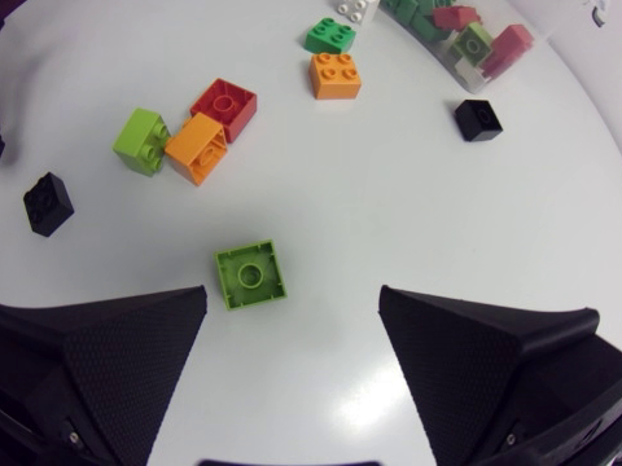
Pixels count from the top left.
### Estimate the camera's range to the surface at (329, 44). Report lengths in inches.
The camera is 7.8 in from the surface at (329, 44).

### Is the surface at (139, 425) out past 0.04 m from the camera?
yes

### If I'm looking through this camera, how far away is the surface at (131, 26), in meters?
Looks like 0.197 m.

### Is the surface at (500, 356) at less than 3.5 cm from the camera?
no

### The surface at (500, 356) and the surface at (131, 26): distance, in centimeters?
Around 34.6 cm.

